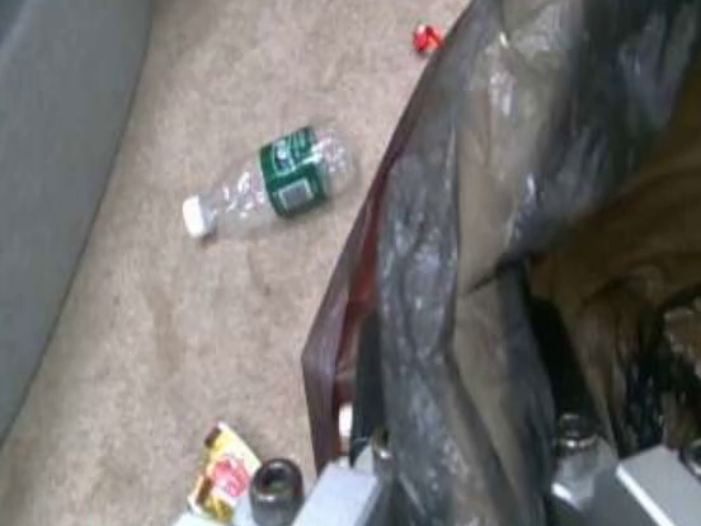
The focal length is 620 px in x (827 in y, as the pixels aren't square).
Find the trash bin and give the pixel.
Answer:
(677,125)

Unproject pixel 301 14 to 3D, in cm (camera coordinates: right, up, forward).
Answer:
(-6.5, 25.6, 88.1)

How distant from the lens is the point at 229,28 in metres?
0.908

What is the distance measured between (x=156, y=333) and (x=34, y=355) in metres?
0.126

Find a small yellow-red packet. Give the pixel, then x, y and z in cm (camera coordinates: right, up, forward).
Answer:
[225,469], at (-10.8, -13.7, 56.5)

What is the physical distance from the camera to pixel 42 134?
672mm

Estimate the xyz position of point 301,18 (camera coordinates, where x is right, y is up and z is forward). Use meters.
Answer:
(-0.064, 0.251, 0.878)

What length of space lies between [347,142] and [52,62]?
31.7cm

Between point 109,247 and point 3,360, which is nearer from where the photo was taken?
point 3,360

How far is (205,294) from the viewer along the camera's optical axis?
703 mm

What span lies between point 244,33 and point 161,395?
417 millimetres

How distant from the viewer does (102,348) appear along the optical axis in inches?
27.66

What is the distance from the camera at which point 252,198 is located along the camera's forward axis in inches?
27.76

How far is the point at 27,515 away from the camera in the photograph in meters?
0.625

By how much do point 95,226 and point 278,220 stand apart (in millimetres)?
240

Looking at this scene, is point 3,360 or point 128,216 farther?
point 128,216

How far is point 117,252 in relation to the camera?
0.764m

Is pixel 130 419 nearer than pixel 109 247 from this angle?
Yes

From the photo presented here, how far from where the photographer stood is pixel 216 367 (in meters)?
0.656
